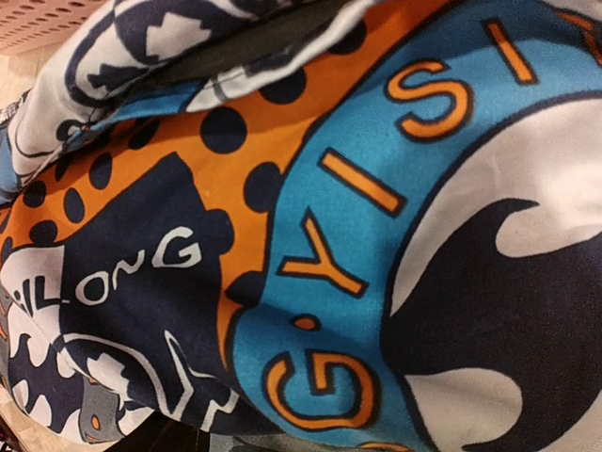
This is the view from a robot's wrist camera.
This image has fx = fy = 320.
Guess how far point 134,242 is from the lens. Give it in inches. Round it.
5
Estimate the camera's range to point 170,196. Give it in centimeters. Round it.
11
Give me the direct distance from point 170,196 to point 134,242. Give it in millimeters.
25
